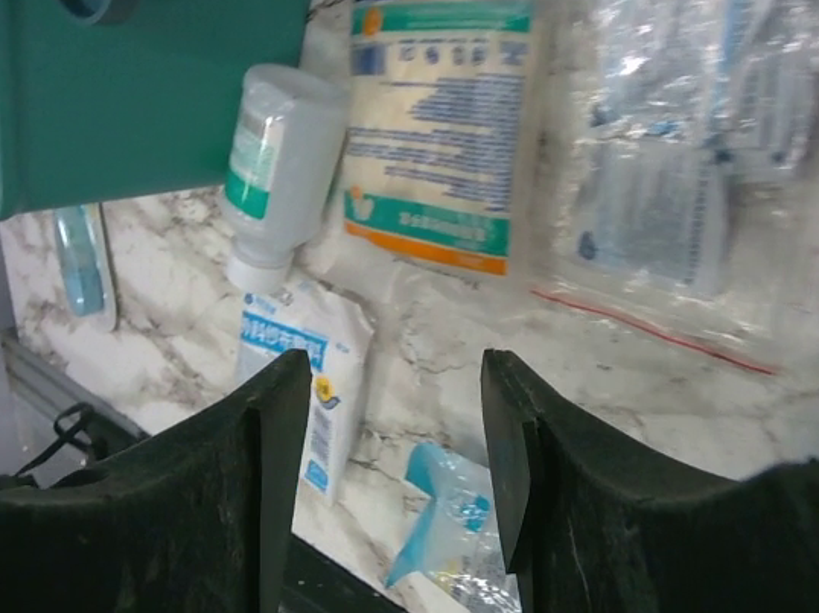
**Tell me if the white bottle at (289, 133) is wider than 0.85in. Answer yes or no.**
Yes

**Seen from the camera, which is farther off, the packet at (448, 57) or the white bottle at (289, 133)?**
The white bottle

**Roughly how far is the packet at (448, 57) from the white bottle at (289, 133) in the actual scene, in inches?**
Approx. 2.9in

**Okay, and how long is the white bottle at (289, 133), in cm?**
Approx. 10.2cm

